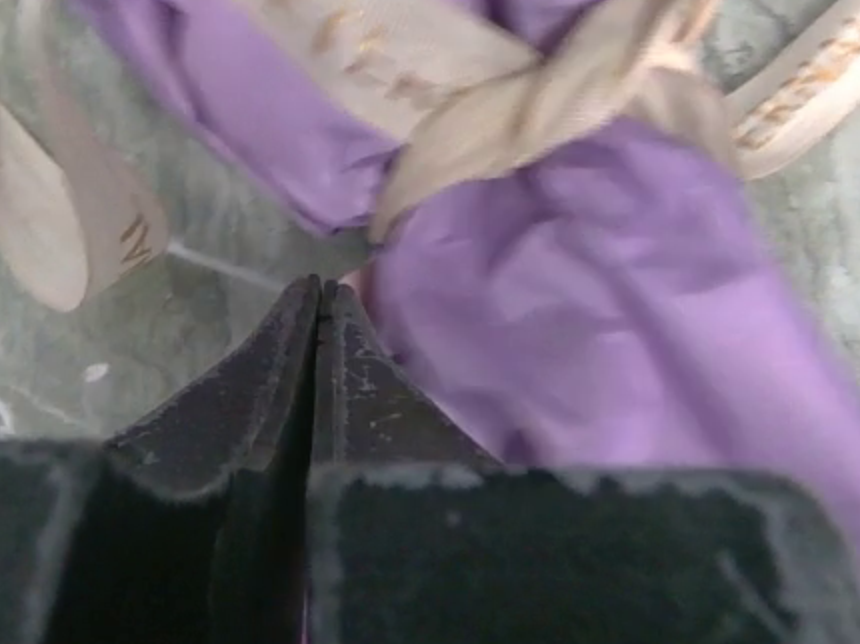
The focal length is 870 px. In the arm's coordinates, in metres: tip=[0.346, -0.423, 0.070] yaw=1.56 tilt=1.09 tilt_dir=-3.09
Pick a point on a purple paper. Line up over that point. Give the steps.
Purple paper: pixel (599, 325)
Spot straight below the gripper: (354, 318)
Offset right in the picture ≈ 0.046 m
Offset up in the picture ≈ -0.004 m
Picture right, in the arm's axes = (cos(yaw), sin(yaw)) = (cos(1.56), sin(1.56)) = (0.011, 1.000)
Picture up, in the arm's axes = (-sin(yaw), cos(yaw)) = (-1.000, 0.011)
Move = offset right × picture right + offset up × picture up = 0.046 × (0.011, 1.000) + (-0.004) × (-1.000, 0.011) = (0.005, 0.046) m
New position = tip + move = (0.346, -0.423) + (0.005, 0.046) = (0.351, -0.377) m
Distance to move = √(0.005² + 0.046²) = 0.046 m
Lined up to begin with (within 0.02 m)? 0.046 ≥ 0.02, so no
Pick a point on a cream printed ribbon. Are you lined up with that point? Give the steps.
Cream printed ribbon: pixel (415, 65)
Spot straight below the gripper: (354, 318)
Offset right in the picture ≈ 0.017 m
Offset up in the picture ≈ 0.039 m
Picture right, in the arm's axes = (cos(yaw), sin(yaw)) = (cos(1.56), sin(1.56)) = (0.011, 1.000)
Picture up, in the arm's axes = (-sin(yaw), cos(yaw)) = (-1.000, 0.011)
Move = offset right × picture right + offset up × picture up = 0.017 × (0.011, 1.000) + 0.039 × (-1.000, 0.011) = (-0.039, 0.017) m
New position = tip + move = (0.346, -0.423) + (-0.039, 0.017) = (0.307, -0.406) m
Distance to move = √((-0.039)² + 0.017²) = 0.043 m
Lined up (within 0.02 m)? 0.043 ≥ 0.02, so no
